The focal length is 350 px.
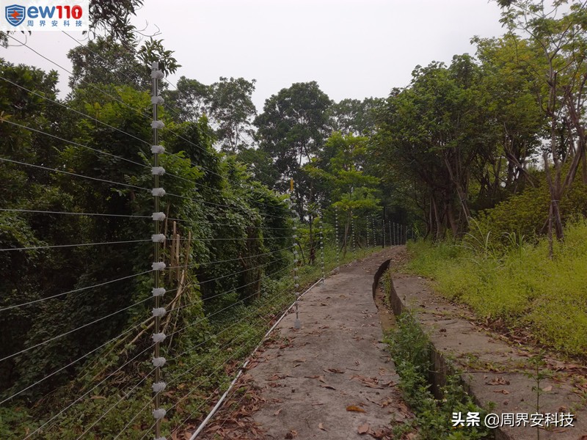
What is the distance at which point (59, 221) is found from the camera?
21.9 feet

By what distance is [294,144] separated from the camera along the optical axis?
2362cm

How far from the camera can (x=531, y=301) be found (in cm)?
441

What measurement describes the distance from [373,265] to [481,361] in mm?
9139

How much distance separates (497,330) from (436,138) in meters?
7.96

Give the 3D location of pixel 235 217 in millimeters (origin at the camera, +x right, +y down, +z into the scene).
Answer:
(-1086, -48, 6570)

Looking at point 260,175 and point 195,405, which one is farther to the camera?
point 260,175

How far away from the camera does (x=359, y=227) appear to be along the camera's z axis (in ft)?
77.8

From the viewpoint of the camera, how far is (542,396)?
2570mm

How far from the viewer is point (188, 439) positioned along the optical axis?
2.46 m

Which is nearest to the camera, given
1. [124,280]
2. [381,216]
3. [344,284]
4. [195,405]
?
[195,405]

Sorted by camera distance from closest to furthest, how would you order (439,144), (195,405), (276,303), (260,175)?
1. (195,405)
2. (276,303)
3. (439,144)
4. (260,175)

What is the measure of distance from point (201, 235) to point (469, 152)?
9.77m

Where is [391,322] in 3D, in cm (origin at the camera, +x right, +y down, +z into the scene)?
(181, 190, 654)

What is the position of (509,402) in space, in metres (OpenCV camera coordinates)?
(1.56, 1.31, 2.54)

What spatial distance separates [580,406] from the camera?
7.79ft

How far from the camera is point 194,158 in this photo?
5668 millimetres

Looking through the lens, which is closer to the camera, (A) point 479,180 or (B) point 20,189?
(B) point 20,189

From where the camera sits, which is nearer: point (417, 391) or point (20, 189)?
point (417, 391)

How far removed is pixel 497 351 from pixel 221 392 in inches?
106

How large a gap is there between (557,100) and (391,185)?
15.8 metres

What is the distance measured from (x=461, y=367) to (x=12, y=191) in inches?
285

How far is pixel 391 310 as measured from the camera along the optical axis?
24.2ft
